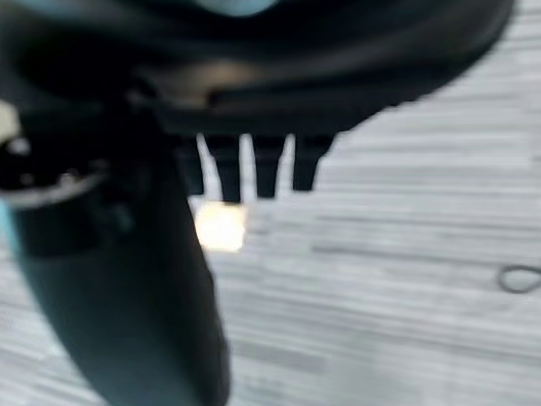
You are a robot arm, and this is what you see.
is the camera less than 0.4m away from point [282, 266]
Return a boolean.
False
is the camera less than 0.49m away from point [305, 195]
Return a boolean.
False
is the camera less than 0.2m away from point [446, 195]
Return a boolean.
False
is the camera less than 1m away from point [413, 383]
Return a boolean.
True
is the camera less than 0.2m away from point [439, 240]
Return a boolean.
False
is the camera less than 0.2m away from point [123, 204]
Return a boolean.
True
